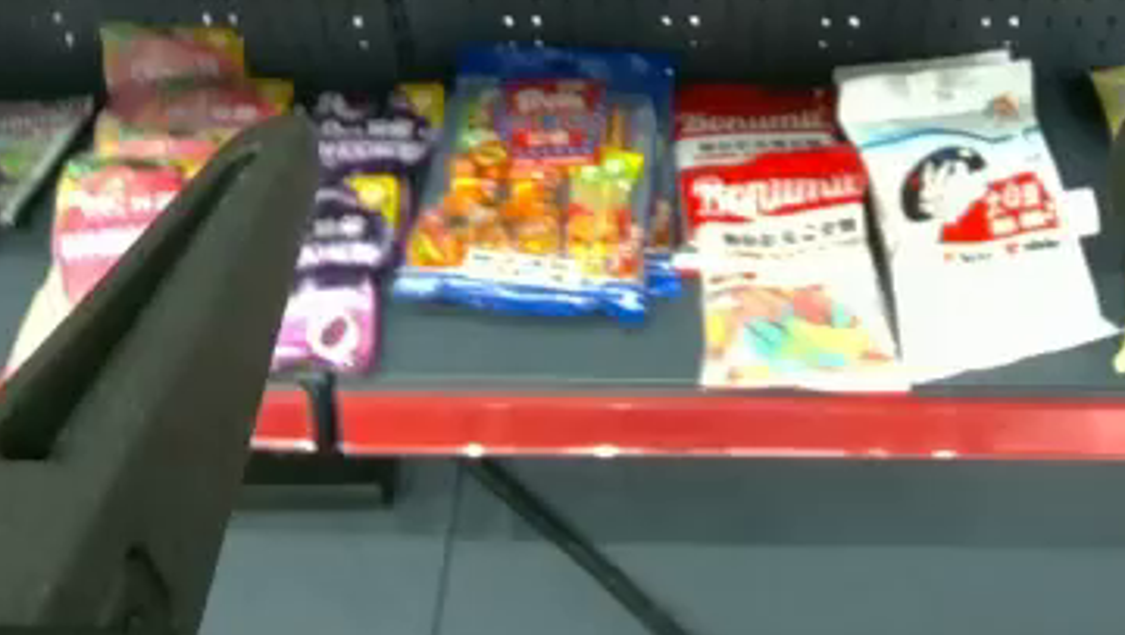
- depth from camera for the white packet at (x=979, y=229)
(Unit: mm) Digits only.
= 652
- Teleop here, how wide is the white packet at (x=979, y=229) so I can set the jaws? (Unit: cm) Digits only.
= 12
